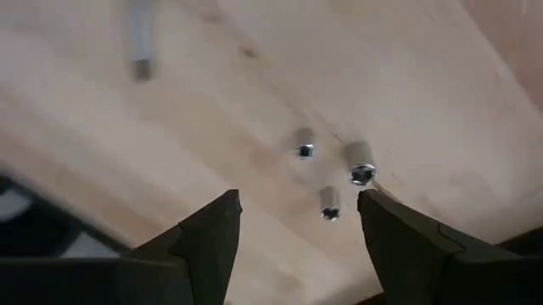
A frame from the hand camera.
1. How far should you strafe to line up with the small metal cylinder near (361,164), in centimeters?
Around 4.0 cm right.
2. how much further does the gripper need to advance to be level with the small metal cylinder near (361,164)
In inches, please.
Around 2.3 in forward.
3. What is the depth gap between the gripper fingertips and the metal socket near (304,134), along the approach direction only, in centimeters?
Approx. 7.8 cm.
